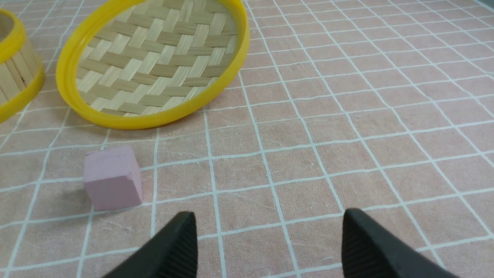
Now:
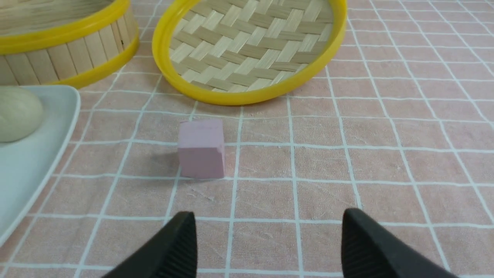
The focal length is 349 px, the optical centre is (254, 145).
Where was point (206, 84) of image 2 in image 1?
[118, 110]
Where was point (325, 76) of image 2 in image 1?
[239, 86]
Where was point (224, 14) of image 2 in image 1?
[130, 37]
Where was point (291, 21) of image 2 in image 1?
[199, 36]
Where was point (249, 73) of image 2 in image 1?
[162, 93]
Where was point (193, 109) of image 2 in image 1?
[106, 138]
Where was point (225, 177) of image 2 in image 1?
[143, 204]
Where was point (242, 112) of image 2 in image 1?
[159, 133]
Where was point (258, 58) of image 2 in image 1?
[170, 76]
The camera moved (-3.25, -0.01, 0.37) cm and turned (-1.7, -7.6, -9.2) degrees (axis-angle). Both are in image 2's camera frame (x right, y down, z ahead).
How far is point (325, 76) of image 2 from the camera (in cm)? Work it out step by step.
Same point in image 1: (239, 86)
Lens distortion: small
Corrected for the turn = (239, 86) rotated by (1.7, 7.6, 9.2) degrees = (296, 77)
Disparity in x = 296 - 325 = -29 px
Pixels from centre = 296 - 254 = 42 px
Depth = (focal length · move right - pixels from centre · move ahead) / disparity = (349 · (-3.25) - 42 · 0.37) / (-29) = (-1134.25 - 15.54) / (-29) = -1149.79 / (-29) = 39.6 cm
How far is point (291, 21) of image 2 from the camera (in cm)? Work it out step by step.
Same point in image 1: (199, 36)
Lens distortion: small
Corrected for the turn = (199, 36) rotated by (1.7, 7.6, 9.2) degrees = (264, 22)
Disparity in x = 264 - 291 = -27 px
Pixels from centre = 264 - 254 = 10 px
Depth = (focal length · move right - pixels from centre · move ahead) / disparity = (349 · (-3.25) - 10 · 0.37) / (-27) = (-1134.25 - 3.7) / (-27) = -1137.95 / (-27) = 42.1 cm
